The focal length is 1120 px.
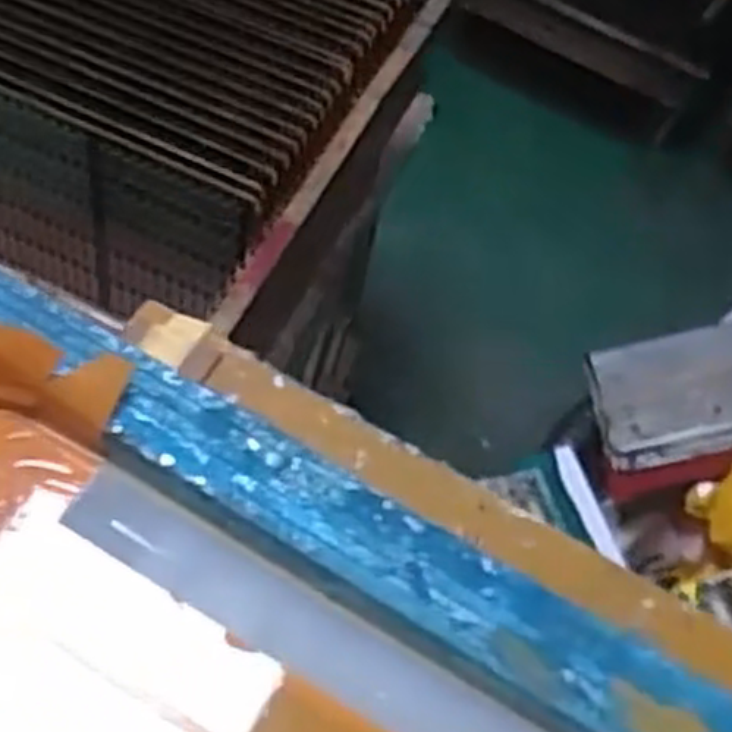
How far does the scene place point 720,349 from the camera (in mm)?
939

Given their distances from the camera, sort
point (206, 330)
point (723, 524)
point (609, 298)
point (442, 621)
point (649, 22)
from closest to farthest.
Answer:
1. point (442, 621)
2. point (206, 330)
3. point (723, 524)
4. point (649, 22)
5. point (609, 298)

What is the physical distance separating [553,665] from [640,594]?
7.4cm

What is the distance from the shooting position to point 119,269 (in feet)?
2.81

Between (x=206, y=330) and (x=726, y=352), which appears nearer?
(x=206, y=330)

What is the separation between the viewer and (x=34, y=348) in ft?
1.67

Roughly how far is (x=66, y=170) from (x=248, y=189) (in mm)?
149

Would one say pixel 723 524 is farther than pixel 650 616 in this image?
Yes

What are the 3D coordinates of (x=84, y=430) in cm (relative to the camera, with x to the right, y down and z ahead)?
(-13.3, 3.0, 52.4)

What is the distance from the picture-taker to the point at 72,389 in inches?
20.13

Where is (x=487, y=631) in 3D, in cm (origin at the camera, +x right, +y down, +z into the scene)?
(4.9, 10.8, 48.5)

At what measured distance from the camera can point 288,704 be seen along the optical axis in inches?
18.87

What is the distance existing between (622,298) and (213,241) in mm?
1117

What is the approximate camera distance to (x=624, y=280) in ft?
5.82

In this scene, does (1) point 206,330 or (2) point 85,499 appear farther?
(1) point 206,330

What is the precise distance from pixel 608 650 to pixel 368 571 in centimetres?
10.2

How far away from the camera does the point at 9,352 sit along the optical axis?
1.673 feet

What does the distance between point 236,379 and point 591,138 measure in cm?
134.8

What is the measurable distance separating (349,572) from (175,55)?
467 mm

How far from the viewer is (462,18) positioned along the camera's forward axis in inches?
70.19

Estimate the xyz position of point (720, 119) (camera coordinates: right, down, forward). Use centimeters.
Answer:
(52.2, -36.7, 168.0)

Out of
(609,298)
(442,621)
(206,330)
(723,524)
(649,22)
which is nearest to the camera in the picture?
(442,621)

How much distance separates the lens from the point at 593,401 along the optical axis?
36.70 inches
